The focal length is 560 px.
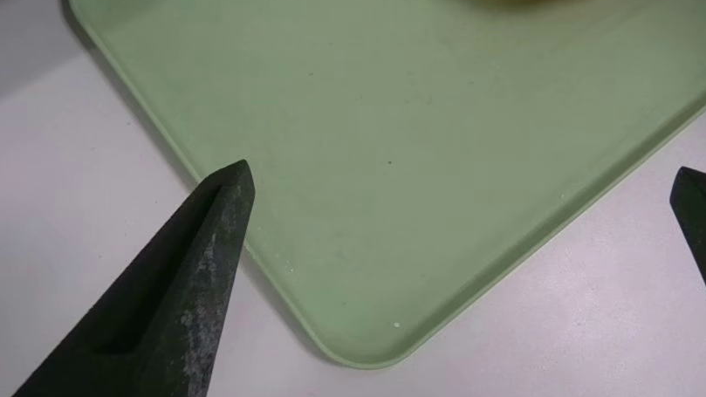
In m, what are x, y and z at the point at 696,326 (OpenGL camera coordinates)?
(0.204, -0.076, -0.312)

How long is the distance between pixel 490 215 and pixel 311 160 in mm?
103

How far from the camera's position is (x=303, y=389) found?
0.955ft

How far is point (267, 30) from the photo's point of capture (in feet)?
1.04

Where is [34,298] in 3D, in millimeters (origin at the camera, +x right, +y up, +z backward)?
(-152, -48, -289)

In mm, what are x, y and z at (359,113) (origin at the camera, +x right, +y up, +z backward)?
(4, 47, -313)

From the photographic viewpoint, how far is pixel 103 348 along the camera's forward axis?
7.9 cm

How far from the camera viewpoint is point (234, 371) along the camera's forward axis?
290mm

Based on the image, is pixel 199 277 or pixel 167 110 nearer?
pixel 199 277

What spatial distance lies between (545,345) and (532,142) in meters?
0.12

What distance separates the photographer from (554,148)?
12.59 inches

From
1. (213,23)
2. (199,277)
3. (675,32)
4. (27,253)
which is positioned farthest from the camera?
(675,32)

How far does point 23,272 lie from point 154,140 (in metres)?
0.09

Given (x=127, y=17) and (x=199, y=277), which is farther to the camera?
(x=127, y=17)

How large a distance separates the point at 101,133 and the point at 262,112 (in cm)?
8.1

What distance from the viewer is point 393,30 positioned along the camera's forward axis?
1.059ft

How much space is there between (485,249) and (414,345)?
66mm

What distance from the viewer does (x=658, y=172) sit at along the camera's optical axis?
32.4 centimetres

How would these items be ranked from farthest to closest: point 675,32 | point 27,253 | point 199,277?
point 675,32 > point 27,253 > point 199,277

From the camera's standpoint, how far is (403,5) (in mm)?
326

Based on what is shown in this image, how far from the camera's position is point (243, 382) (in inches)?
11.40

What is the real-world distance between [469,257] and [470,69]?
109 millimetres
